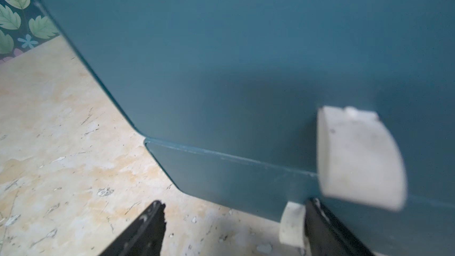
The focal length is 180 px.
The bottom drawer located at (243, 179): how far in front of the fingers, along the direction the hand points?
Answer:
Something like 12 mm.
